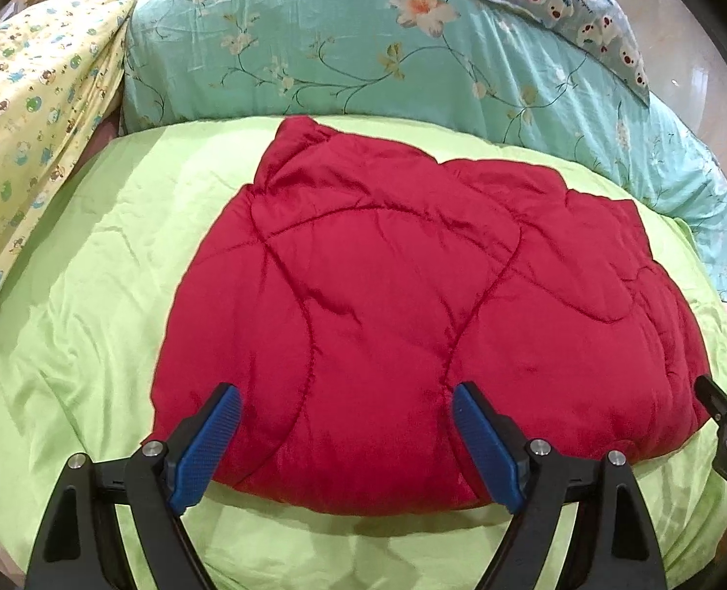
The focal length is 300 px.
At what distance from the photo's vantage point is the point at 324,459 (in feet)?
0.36

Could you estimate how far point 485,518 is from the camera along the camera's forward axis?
0.14m

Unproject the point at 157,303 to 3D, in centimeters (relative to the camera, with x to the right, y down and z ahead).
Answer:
(-18.0, 0.6, 22.2)

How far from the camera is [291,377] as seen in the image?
0.12m

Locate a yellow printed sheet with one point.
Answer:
(23, 111)

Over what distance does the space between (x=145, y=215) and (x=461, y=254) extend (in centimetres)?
35.6

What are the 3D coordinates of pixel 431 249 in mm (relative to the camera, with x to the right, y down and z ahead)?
(38, -25, 165)

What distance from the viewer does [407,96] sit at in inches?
17.04

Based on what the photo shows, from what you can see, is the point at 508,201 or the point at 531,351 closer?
the point at 531,351

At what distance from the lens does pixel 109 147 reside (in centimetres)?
38.3

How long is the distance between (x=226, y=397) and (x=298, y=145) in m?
0.21

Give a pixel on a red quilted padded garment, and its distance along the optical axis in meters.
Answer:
(410,302), 0.142 meters

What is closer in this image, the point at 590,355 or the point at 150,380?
the point at 590,355

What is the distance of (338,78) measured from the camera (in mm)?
406

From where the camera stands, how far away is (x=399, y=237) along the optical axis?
0.551ft

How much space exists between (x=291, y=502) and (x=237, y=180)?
353 millimetres

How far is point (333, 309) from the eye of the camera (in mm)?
142

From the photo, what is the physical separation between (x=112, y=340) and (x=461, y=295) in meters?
0.27

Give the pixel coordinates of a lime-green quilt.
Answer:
(82, 287)

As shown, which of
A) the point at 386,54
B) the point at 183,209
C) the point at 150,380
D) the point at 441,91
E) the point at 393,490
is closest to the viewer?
the point at 393,490
